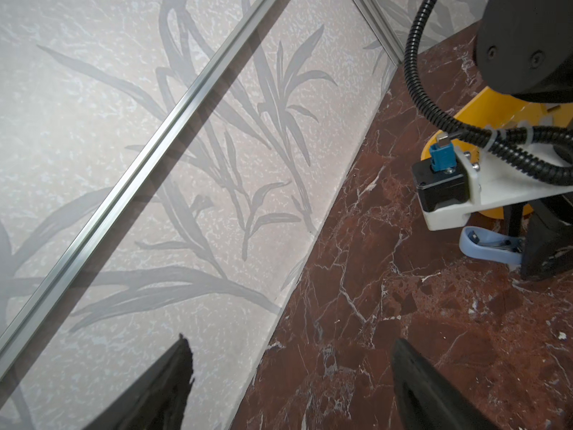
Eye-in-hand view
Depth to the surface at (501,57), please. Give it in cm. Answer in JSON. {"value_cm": 11.5}
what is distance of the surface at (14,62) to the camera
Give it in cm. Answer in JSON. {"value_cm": 37.0}
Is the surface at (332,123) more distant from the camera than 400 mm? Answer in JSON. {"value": true}
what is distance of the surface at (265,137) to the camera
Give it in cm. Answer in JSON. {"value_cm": 57.4}
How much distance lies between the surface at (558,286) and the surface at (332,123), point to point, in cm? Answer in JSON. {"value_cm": 54.9}
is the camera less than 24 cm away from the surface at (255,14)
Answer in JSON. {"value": false}
